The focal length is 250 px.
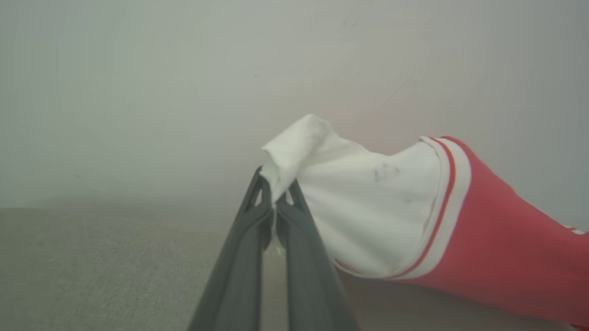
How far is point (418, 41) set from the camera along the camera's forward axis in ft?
1.066

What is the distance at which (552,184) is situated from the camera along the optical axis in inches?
17.40

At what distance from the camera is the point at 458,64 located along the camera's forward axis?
1.117ft

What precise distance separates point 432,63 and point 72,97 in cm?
51.8

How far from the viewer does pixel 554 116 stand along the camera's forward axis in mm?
381

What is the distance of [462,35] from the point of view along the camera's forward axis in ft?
1.060

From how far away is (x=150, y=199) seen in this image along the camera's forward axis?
431 mm

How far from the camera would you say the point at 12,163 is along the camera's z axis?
391 mm

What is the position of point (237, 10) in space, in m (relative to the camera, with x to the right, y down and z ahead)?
(-0.072, -0.194, 0.299)

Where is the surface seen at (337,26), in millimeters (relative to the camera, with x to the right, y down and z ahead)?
(54, -178, 313)

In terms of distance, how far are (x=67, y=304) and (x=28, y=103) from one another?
331 millimetres

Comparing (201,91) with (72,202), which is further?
(72,202)

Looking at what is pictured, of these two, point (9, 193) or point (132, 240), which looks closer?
point (132, 240)

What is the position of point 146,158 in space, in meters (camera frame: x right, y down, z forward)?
(-0.240, -0.011, 0.393)

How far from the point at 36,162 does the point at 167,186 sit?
22.8 cm

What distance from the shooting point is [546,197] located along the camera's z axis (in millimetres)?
455

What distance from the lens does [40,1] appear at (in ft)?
0.921

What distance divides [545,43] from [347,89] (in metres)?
0.282

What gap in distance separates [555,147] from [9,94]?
0.872 meters

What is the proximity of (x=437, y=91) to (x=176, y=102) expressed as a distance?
376 mm
